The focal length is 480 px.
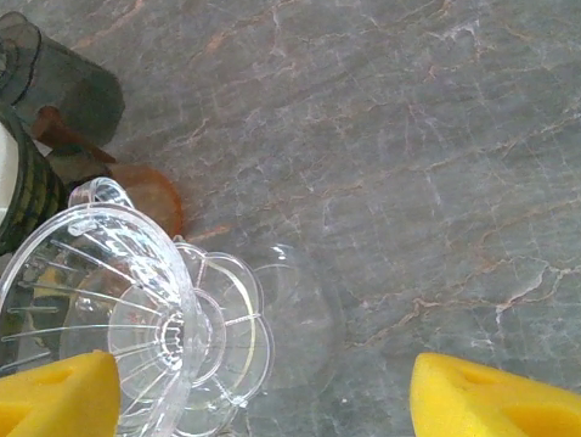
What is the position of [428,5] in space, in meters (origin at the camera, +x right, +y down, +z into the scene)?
(0.101, -0.157, 0.347)

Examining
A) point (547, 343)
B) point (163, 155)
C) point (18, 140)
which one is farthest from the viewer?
point (163, 155)

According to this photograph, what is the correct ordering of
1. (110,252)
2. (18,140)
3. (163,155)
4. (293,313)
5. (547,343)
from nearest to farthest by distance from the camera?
1. (110,252)
2. (18,140)
3. (547,343)
4. (293,313)
5. (163,155)

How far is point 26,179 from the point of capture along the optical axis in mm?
241

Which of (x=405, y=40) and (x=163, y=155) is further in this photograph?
(x=163, y=155)

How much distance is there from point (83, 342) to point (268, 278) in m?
0.163

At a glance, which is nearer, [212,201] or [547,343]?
[547,343]

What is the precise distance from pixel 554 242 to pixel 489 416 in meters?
0.259

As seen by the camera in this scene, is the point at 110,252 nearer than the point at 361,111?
Yes

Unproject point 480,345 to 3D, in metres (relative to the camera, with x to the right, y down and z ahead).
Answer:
(0.115, 0.076, 0.298)

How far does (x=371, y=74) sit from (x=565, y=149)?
0.454 feet

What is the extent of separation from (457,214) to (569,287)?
0.075 metres

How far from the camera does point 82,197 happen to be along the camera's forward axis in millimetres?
208

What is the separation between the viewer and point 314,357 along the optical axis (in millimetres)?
333

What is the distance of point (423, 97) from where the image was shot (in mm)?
337

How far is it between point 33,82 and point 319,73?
224 mm

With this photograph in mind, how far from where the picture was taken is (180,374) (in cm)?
16.2

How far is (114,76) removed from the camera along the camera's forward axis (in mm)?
454

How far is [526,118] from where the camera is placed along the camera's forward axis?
310 mm

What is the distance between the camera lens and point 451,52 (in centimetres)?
33.5

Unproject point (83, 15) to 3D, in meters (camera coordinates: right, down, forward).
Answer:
(-0.223, -0.219, 0.489)

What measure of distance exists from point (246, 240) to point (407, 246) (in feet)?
0.398

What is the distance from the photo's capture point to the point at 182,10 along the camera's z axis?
436 mm
